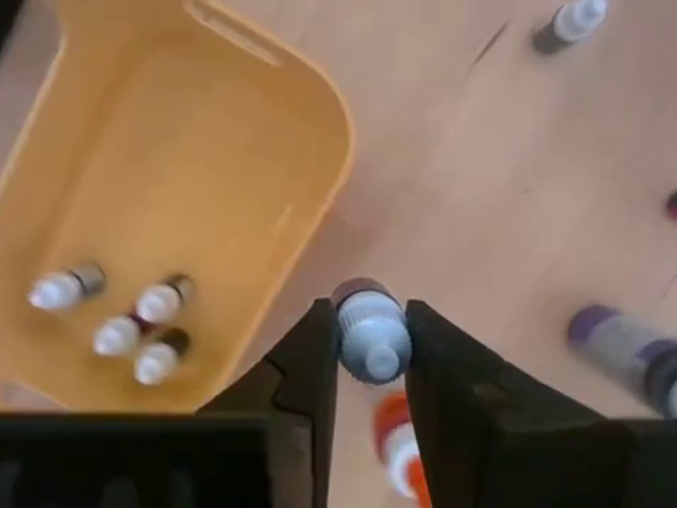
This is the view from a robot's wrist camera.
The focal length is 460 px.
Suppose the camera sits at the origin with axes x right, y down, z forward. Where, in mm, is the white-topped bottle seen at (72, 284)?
[-133, 16, 238]
